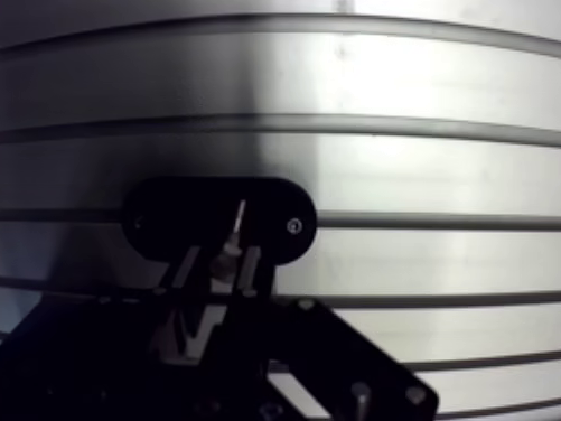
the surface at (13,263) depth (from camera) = 24.8 cm
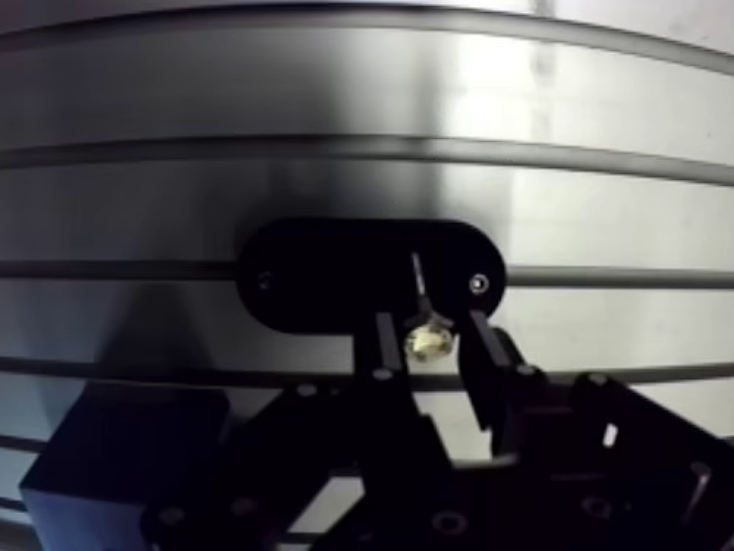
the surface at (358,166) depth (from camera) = 20.8 cm
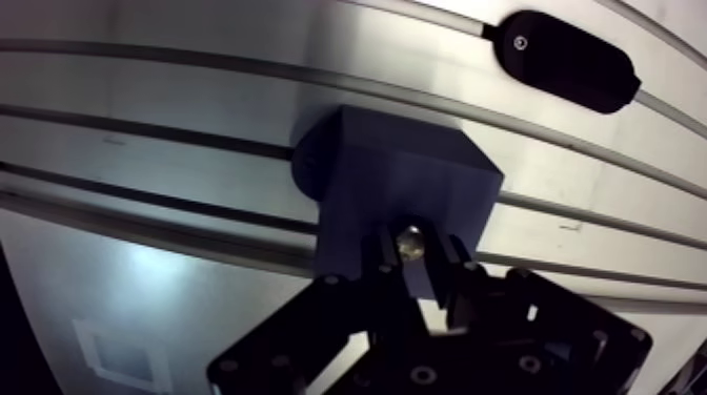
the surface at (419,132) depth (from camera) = 20.1 cm
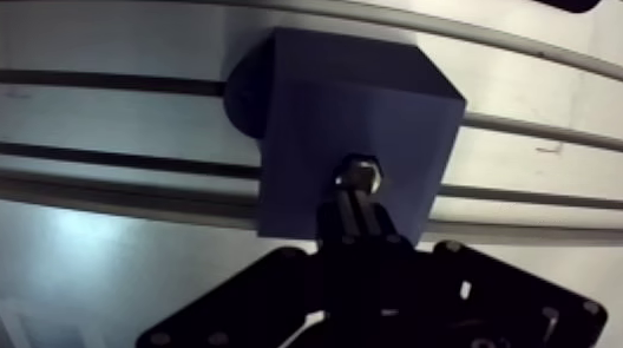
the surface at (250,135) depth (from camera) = 23.2 cm
